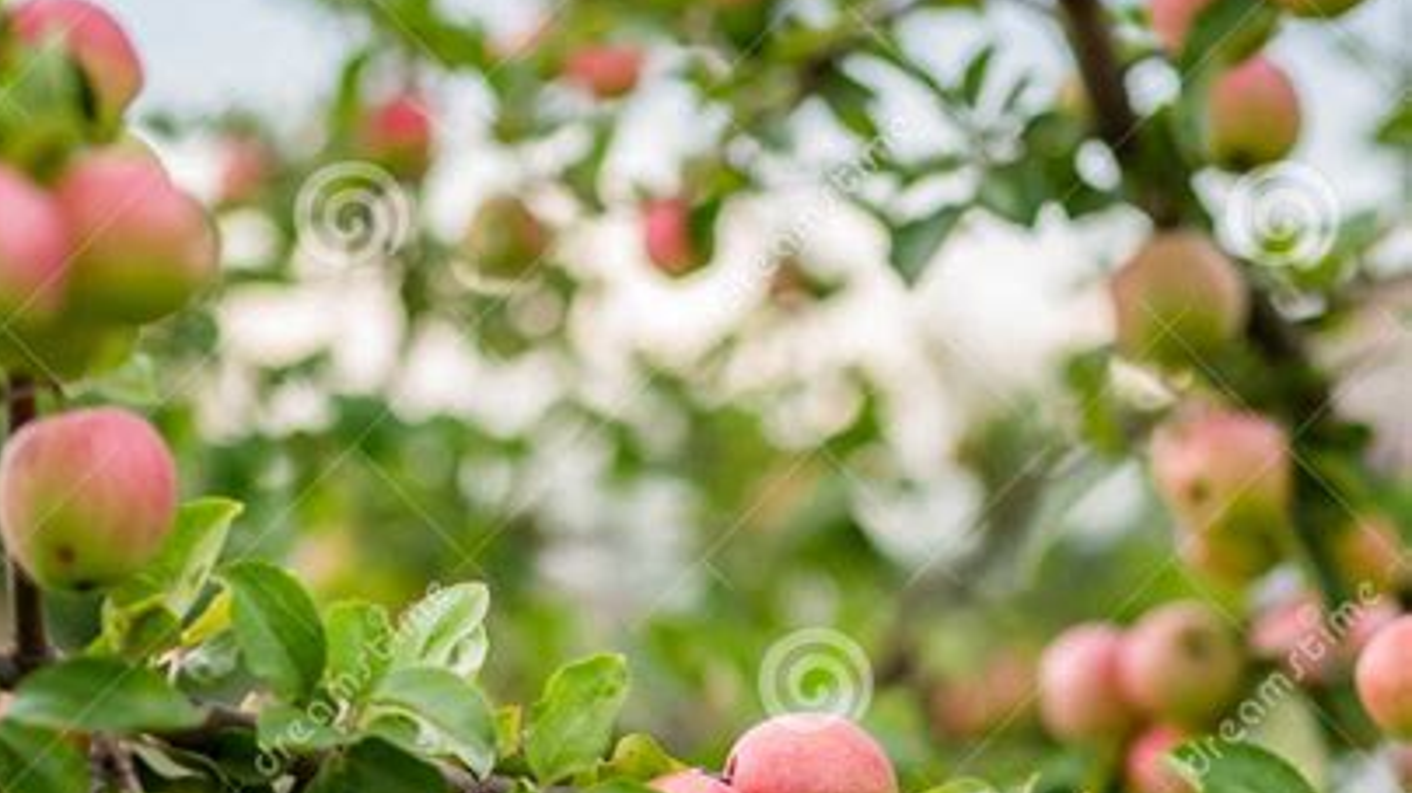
Seen from the camera, the surface at <228, 721> lies at a depth of 136 centimetres.
The unripe apple near <85, 497> is at a depth of 128 centimetres.
In camera coordinates, the surface at <99, 211> has a depth of 121 centimetres.
In camera coordinates, the surface at <330, 773> has a depth of 134 centimetres.
The estimated distance from the surface at <82, 448> to the surface at <228, 721> is 12 centimetres.
The camera depth at the surface at <82, 448> is 128 centimetres.
The unripe apple near <85, 497> and the surface at <99, 211> sit about 10 centimetres from each other.
